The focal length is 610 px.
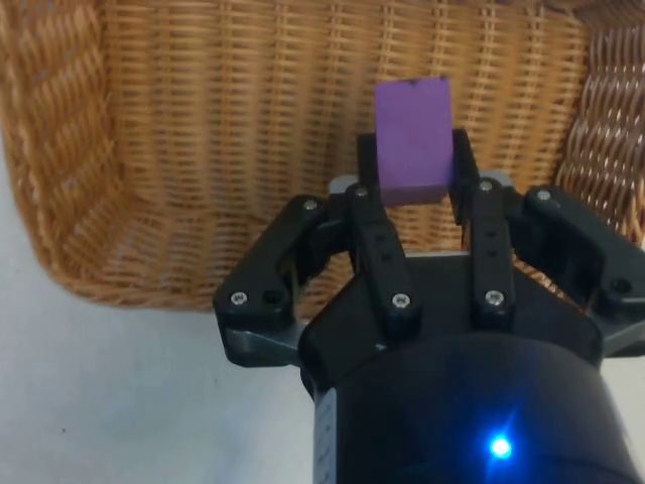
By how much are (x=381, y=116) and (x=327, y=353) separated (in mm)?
100

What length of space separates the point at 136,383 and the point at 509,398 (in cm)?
37.2

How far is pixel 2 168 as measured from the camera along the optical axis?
1.150ft

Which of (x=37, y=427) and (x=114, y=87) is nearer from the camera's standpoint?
(x=114, y=87)

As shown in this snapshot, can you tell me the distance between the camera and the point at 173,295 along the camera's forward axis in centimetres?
32.0

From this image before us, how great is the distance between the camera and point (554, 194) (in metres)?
0.182

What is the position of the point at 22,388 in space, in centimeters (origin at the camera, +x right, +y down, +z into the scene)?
(-21.5, 9.7, 44.0)

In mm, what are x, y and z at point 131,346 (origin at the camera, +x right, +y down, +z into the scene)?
(-130, 63, 416)

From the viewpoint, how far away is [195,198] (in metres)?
0.341

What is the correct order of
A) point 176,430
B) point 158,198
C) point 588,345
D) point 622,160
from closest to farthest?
point 588,345 < point 622,160 < point 158,198 < point 176,430

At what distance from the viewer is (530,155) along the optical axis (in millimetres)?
326

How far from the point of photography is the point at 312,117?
31.5cm

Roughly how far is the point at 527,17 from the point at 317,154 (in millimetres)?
120

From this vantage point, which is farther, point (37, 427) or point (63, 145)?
point (37, 427)

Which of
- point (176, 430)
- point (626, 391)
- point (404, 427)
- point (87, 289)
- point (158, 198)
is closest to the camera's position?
point (404, 427)

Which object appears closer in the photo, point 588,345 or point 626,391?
point 588,345

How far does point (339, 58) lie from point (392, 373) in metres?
0.218

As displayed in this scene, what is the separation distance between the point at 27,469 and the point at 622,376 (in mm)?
447

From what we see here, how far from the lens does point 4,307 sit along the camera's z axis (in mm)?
402

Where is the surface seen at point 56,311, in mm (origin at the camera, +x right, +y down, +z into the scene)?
(-174, 38, 402)

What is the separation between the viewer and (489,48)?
11.70 inches

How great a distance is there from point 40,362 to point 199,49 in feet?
0.834

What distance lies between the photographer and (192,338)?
41.0cm
